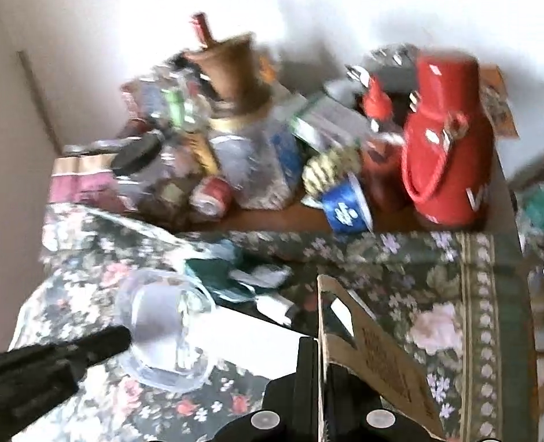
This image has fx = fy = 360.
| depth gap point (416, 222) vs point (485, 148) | 9.8cm |
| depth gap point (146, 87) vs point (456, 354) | 51.0cm |
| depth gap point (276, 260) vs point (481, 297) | 12.4cm |
